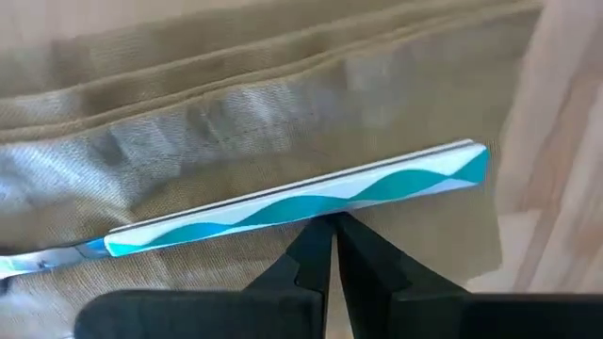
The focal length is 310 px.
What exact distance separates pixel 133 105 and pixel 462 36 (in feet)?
0.32

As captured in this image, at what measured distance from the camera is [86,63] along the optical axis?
75mm

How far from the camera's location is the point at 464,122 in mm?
107

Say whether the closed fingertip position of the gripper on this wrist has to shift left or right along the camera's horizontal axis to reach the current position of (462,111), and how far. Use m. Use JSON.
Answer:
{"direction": "right", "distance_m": 0.045}

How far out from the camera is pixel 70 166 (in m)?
0.08

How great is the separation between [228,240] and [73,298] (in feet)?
0.18

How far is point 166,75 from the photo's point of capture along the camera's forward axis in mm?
80

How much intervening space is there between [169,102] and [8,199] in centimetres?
5.0

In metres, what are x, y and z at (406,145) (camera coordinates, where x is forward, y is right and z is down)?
(0.105, 0.035, -0.009)

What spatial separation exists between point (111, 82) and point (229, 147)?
3.4 centimetres

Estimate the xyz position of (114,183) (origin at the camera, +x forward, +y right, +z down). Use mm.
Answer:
(88, -55, 3)

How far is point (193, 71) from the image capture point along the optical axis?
82 millimetres

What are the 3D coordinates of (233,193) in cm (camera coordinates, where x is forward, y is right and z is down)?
(9.9, -2.3, 0.7)

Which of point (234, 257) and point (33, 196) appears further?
point (234, 257)

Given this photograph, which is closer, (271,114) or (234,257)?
(271,114)

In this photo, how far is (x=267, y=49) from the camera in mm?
84

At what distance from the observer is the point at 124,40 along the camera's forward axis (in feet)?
0.24

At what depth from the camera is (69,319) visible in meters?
0.10

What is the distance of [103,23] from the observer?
0.07 meters

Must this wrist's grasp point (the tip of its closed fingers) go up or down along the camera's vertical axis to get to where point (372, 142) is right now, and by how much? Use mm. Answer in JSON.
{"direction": "up", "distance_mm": 29}

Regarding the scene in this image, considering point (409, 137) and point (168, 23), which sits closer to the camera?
point (168, 23)

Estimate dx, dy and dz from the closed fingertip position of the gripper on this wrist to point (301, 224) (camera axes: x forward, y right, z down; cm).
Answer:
(0.1, -1.1, 0.0)

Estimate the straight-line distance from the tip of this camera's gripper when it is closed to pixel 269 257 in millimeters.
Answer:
27

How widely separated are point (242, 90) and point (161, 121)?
0.076 feet

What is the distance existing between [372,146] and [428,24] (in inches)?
1.58
